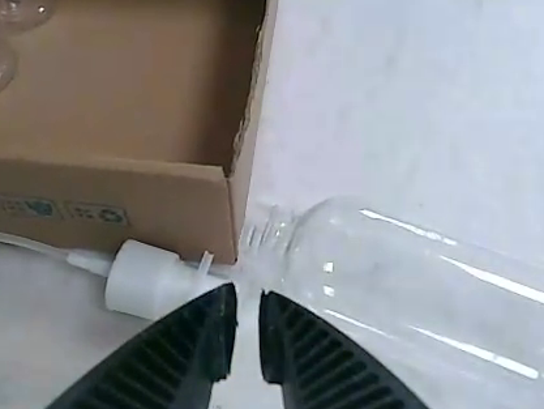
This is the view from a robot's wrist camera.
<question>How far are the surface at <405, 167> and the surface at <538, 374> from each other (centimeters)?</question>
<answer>9.3</answer>
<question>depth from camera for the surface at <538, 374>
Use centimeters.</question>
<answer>20.0</answer>
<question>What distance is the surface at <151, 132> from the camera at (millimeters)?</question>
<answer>259</answer>
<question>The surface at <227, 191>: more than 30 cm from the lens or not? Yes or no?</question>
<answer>No.</answer>
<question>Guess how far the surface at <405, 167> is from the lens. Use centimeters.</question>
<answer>24.5</answer>
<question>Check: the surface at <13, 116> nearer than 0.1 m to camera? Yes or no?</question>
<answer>No.</answer>
